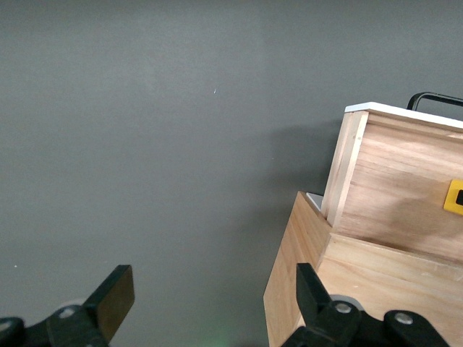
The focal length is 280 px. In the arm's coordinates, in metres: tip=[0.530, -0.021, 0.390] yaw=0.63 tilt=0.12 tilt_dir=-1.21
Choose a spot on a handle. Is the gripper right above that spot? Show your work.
Handle: pixel (445, 99)
Spot straight below the gripper: (235, 166)
Gap right in the image: about 0.297 m
Gap up in the image: about 0.116 m
Image right, in the arm's axes = (cos(yaw), sin(yaw)) = (cos(0.63), sin(0.63)) = (0.808, 0.589)
Image up, in the arm's axes = (-sin(yaw), cos(yaw)) = (-0.589, 0.808)
Move = gap right * image right + gap up * image up = 0.297 * (0.808, 0.589) + 0.116 * (-0.589, 0.808) = (0.172, 0.269) m
Target = tip + move = (0.530, -0.021) + (0.172, 0.269) = (0.702, 0.248) m
Distance to move = sqrt(0.172^2 + 0.269^2) = 0.319 m
Lined up (within 0.02 m)? 0.319 >= 0.02, so no
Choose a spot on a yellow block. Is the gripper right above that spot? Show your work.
Yellow block: pixel (451, 205)
Spot straight below the gripper: (235, 166)
Gap right in the image: about 0.335 m
Gap up in the image: about -0.043 m
Image right, in the arm's axes = (cos(yaw), sin(yaw)) = (cos(0.63), sin(0.63)) = (0.808, 0.589)
Image up, in the arm's axes = (-sin(yaw), cos(yaw)) = (-0.589, 0.808)
Move = gap right * image right + gap up * image up = 0.335 * (0.808, 0.589) + (-0.043) * (-0.589, 0.808) = (0.296, 0.163) m
Target = tip + move = (0.530, -0.021) + (0.296, 0.163) = (0.826, 0.142) m
Distance to move = sqrt(0.296^2 + 0.163^2) = 0.338 m
Lined up (within 0.02 m)? 0.338 >= 0.02, so no
